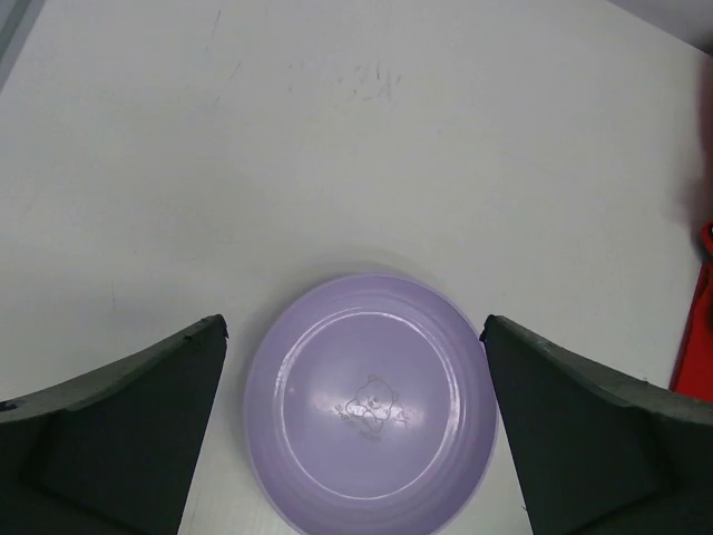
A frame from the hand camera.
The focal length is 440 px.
What's the depth of the point at <68, 369> in this frame (cm)? Roughly is fine.
Answer:
28
Which of these is closer to the viewer: the point at <149, 473> or the point at <446, 79>?
Answer:
point at <149, 473>
The point at <149, 473> is how far from the point at <446, 79> (cm)? Roughly is fine.
Answer:
42
What is the true 3D distance from the point at <68, 369> to the point at <529, 219> (cm)? Roughly is fine.
Answer:
39
Report the depth value at the point at <529, 219>. Use cm. Roughly is fine.
Answer:
42
